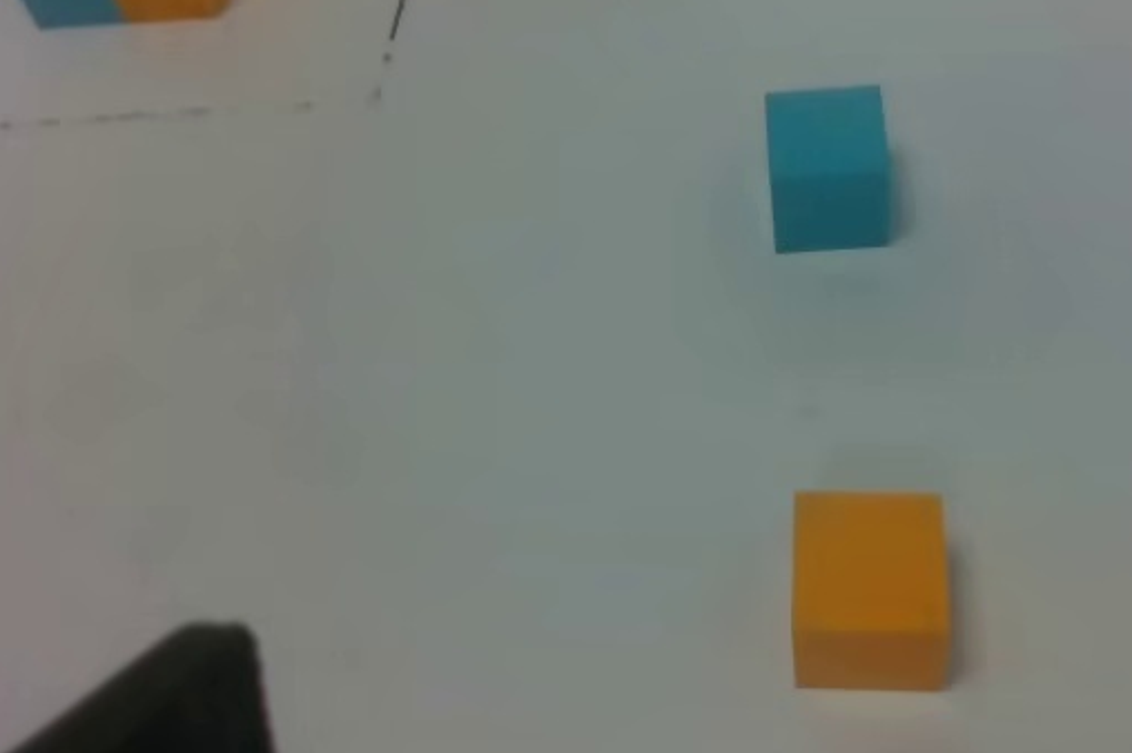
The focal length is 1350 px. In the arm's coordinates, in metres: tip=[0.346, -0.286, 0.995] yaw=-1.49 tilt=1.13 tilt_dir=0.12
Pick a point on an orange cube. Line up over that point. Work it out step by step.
Orange cube: pixel (870, 589)
Spot straight below the gripper: below the image
Gap right in the image ≈ 0.033 m
Gap up in the image ≈ 0.123 m
Image right, in the arm's axes = (cos(yaw), sin(yaw)) = (cos(-1.49), sin(-1.49)) = (0.081, -0.997)
Image up, in the arm's axes = (-sin(yaw), cos(yaw)) = (0.997, 0.081)
Move = gap right × image right + gap up × image up = 0.033 × (0.081, -0.997) + 0.123 × (0.997, 0.081) = (0.125, -0.023) m
Target = tip + move = (0.346, -0.286) + (0.125, -0.023) = (0.471, -0.309) m
Distance to move = √(0.125² + (-0.023)²) = 0.127 m
Lined up before the move (within 0.02 m)? 0.127 ≥ 0.02, so no
